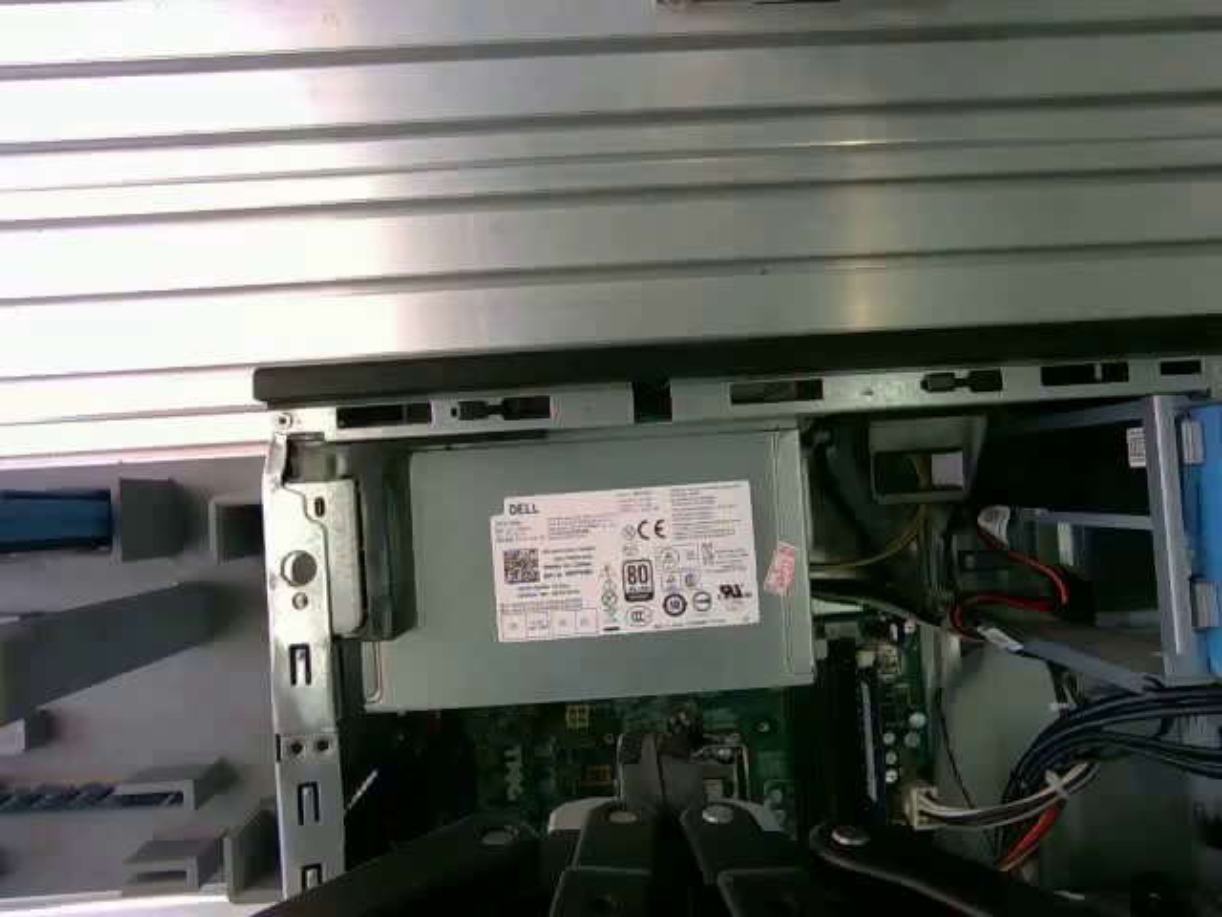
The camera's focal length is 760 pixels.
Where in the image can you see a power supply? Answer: (x=592, y=574)
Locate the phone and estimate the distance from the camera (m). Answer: Phone not visible.
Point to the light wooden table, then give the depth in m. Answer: Can't see any light wooden table.
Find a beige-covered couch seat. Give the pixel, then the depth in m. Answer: Not in view.
